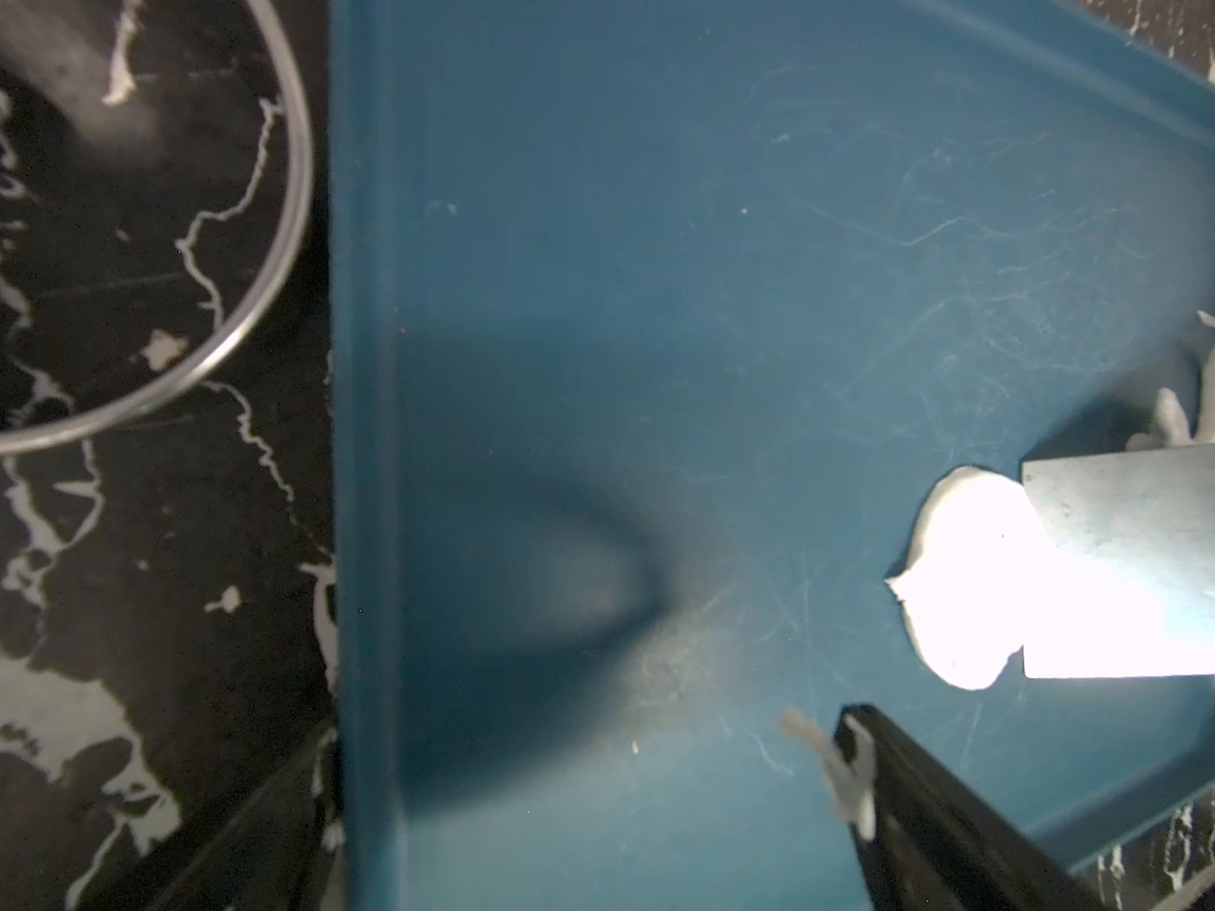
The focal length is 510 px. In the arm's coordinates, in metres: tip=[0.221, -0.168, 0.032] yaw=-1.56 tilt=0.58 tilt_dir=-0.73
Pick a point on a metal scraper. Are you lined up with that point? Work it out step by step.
Metal scraper: at (1200, 536)
Spot straight below the gripper: (566, 687)
Offset right in the image ≈ 0.198 m
Offset up in the image ≈ 0.020 m
Image right, in the arm's axes = (cos(yaw), sin(yaw)) = (cos(-1.56), sin(-1.56)) = (0.011, -1.000)
Image up, in the arm's axes = (-sin(yaw), cos(yaw)) = (1.000, 0.011)
Move = offset right * image right + offset up * image up = 0.198 * (0.011, -1.000) + 0.020 * (1.000, 0.011) = (0.022, -0.198) m
Target = tip + move = (0.221, -0.168) + (0.022, -0.198) = (0.243, -0.366) m
Length of the move = sqrt(0.022^2 + (-0.198)^2) = 0.199 m
Lined up (within 0.02 m)? 0.199 >= 0.02, so no
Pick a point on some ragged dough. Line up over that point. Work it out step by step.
Ragged dough: at (972, 583)
Spot straight below the gripper: (566, 687)
Offset right in the image ≈ 0.127 m
Offset up in the image ≈ 0.008 m
Image right, in the arm's axes = (cos(yaw), sin(yaw)) = (cos(-1.56), sin(-1.56)) = (0.011, -1.000)
Image up, in the arm's axes = (-sin(yaw), cos(yaw)) = (1.000, 0.011)
Move = offset right * image right + offset up * image up = 0.127 * (0.011, -1.000) + 0.008 * (1.000, 0.011) = (0.009, -0.127) m
Target = tip + move = (0.221, -0.168) + (0.009, -0.127) = (0.230, -0.295) m
Length of the move = sqrt(0.009^2 + (-0.127)^2) = 0.127 m
Lined up to begin with (within 0.02 m)? 0.127 >= 0.02, so no
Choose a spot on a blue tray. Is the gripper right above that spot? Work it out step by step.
Blue tray: at (749, 260)
Spot straight below the gripper: (566, 687)
Offset right in the image ≈ 0.046 m
Offset up in the image ≈ 0.091 m
Image right, in the arm's axes = (cos(yaw), sin(yaw)) = (cos(-1.56), sin(-1.56)) = (0.011, -1.000)
Image up, in the arm's axes = (-sin(yaw), cos(yaw)) = (1.000, 0.011)
Move = offset right * image right + offset up * image up = 0.046 * (0.011, -1.000) + 0.091 * (1.000, 0.011) = (0.092, -0.045) m
Target = tip + move = (0.221, -0.168) + (0.092, -0.045) = (0.313, -0.213) m
Length of the move = sqrt(0.092^2 + (-0.045)^2) = 0.102 m
Lined up (within 0.02 m)? 0.102 >= 0.02, so no
